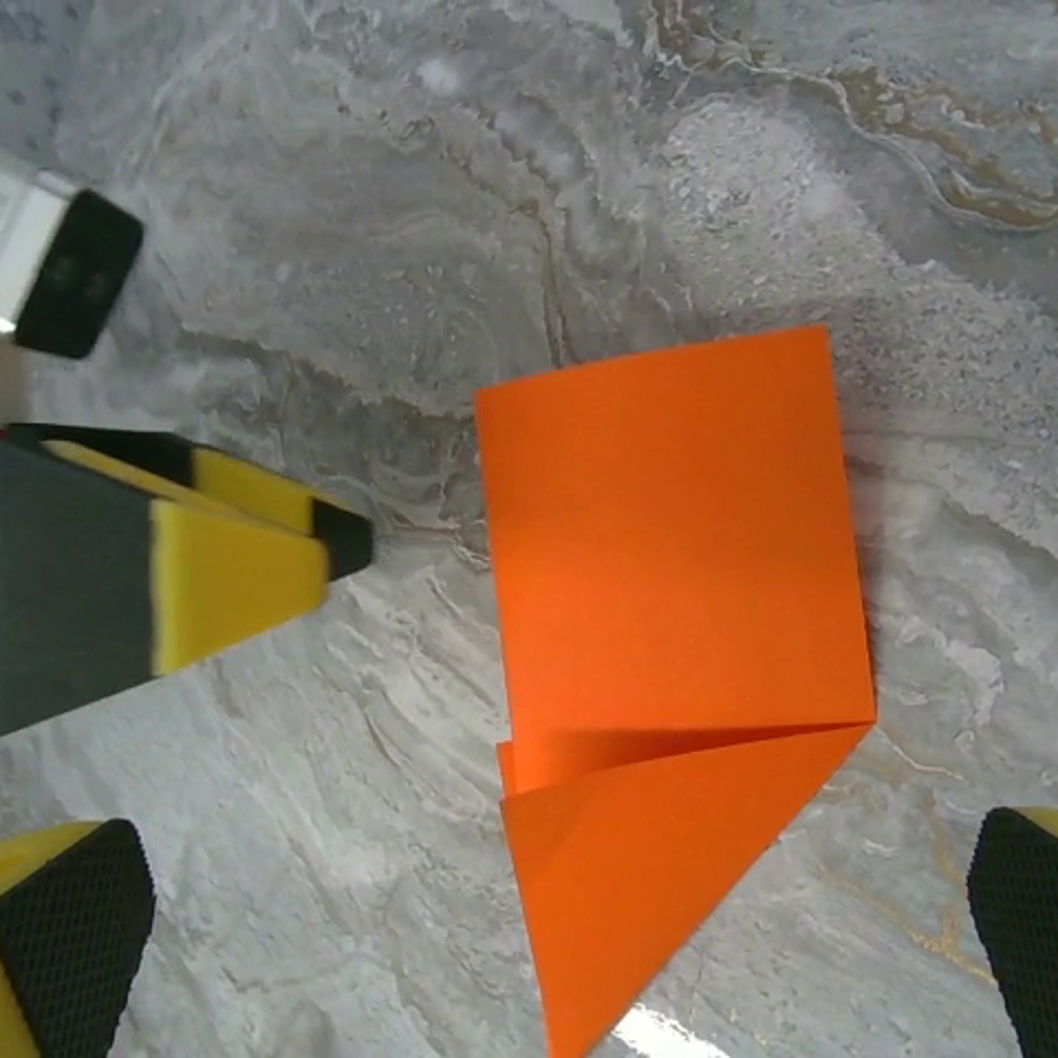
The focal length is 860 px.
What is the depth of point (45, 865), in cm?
7.7
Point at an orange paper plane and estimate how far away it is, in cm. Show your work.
Location: (688, 677)
Opposite edges: (638, 356), (708, 914)
Span in pixels = sqrt((708 - 638)**2 + (914 - 356)**2) = 562 px
Real span ~ 14.3 cm
Distance = focal length * real span / span in pixels = 860 * 14.3 / 562 = 21.9 cm
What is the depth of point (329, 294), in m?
0.38
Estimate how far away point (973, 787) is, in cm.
19.1
